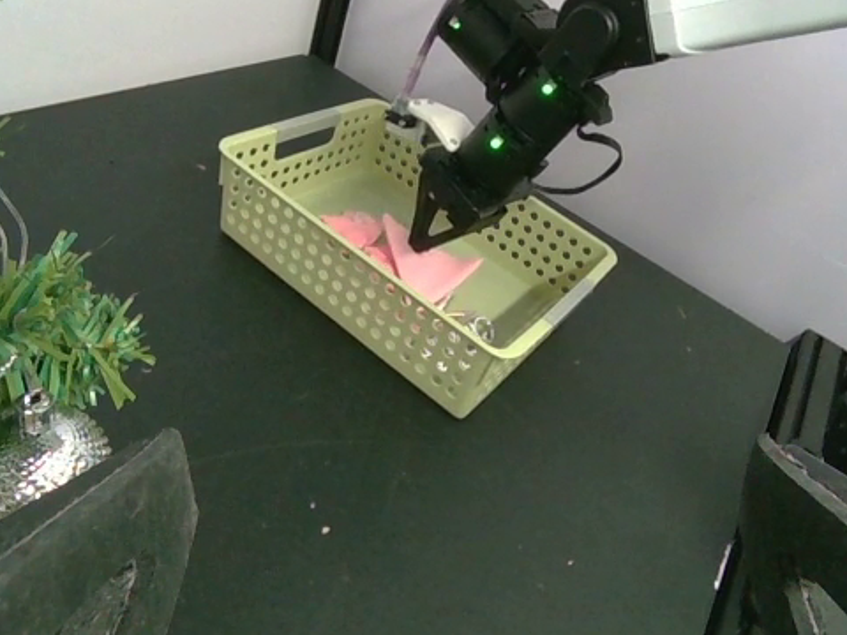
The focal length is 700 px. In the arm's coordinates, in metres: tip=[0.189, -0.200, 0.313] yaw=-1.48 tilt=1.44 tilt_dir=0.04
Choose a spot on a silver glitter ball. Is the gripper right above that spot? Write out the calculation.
Silver glitter ball: pixel (13, 461)
Spot straight below the gripper: below the picture
Offset right in the picture ≈ -0.105 m
Offset up in the picture ≈ 0.073 m
Picture right, in the arm's axes = (cos(yaw), sin(yaw)) = (cos(-1.48), sin(-1.48)) = (0.091, -0.996)
Picture up, in the arm's axes = (-sin(yaw), cos(yaw)) = (0.996, 0.091)
Move = offset right × picture right + offset up × picture up = -0.105 × (0.091, -0.996) + 0.073 × (0.996, 0.091) = (0.063, 0.111) m
Target = tip + move = (0.189, -0.200) + (0.063, 0.111) = (0.252, -0.089) m
Distance to move = √(0.063² + 0.111²) = 0.128 m
Lined up (within 0.02 m)? 0.128 ≥ 0.02, so no
